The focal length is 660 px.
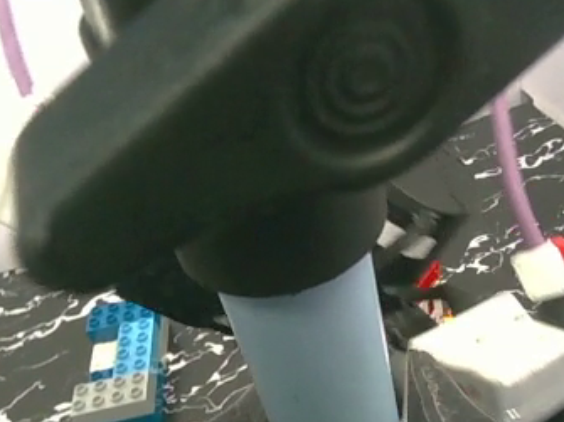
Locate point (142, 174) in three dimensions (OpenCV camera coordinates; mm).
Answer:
(-12, -3, 58)

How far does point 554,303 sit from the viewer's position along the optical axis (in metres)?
0.23

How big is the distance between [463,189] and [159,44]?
0.25 metres

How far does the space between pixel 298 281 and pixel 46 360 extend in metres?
0.64

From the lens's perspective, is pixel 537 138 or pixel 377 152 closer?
pixel 377 152

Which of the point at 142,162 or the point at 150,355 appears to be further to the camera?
the point at 150,355

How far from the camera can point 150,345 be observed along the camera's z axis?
587 mm

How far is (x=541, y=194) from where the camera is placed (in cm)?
69.9

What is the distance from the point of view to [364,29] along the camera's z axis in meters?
0.06

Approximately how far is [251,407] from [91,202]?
5.8 centimetres

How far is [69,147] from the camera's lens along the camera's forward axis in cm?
6.1

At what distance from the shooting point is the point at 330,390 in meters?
0.09

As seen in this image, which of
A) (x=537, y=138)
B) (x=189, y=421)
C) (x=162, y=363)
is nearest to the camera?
(x=189, y=421)

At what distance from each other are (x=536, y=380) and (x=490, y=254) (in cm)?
44.0

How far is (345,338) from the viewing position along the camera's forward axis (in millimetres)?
88

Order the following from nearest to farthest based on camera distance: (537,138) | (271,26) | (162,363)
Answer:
1. (271,26)
2. (162,363)
3. (537,138)

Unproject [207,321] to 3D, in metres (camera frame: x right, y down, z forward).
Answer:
(-0.036, 0.055, 0.330)

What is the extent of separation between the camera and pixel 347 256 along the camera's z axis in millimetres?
81

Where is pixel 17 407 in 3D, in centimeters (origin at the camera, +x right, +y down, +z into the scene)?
(-24.0, 18.0, 61.6)

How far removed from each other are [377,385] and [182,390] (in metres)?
0.52

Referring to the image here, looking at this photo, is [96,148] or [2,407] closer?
[96,148]

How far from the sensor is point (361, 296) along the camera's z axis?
0.09 metres

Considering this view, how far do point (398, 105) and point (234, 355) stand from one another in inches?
22.39
